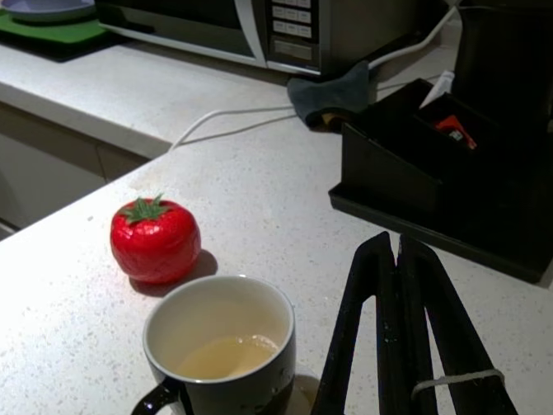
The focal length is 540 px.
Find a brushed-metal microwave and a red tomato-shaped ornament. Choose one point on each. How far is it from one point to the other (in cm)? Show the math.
Brushed-metal microwave: pixel (305, 25), depth ≈ 74.9 cm
Red tomato-shaped ornament: pixel (155, 236), depth ≈ 45.1 cm
Offset across the image ≈ 33.8 cm
Depth offset = 74.9 − 45.1 = 29.8 cm
Total distance = √(offset across the image² + depth offset²) = √(33.8² + 29.8²) = 45.1 cm
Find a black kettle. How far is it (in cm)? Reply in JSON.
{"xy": [517, 13], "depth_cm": 55.9}
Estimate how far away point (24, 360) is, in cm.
42.0
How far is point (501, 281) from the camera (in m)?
0.508
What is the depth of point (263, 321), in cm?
35.6
